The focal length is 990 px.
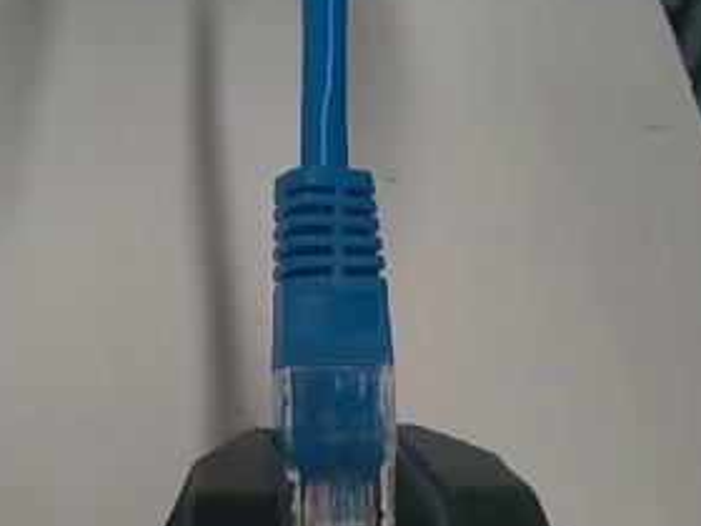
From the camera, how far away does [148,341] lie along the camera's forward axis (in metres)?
0.16

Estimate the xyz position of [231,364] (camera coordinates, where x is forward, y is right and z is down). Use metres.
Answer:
(0.156, -0.019, 0.016)

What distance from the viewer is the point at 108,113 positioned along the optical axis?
0.630 ft

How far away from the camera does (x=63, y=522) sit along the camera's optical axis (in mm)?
134

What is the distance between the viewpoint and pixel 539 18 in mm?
228

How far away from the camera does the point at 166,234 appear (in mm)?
173

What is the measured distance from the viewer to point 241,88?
201 millimetres

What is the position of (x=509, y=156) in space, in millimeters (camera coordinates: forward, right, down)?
(196, 30, -20)

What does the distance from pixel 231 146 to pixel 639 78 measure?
0.289 ft

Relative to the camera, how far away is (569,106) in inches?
8.19

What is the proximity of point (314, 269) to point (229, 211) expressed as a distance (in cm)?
8.0

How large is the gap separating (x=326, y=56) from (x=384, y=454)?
1.84 inches

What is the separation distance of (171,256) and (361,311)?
0.08m

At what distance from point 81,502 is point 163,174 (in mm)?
69

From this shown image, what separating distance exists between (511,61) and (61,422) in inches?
4.86

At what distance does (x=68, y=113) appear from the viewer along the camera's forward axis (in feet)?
0.63

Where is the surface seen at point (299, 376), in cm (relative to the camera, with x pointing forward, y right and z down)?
(9.6, -0.5, 1.1)

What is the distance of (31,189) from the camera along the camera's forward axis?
0.18 m
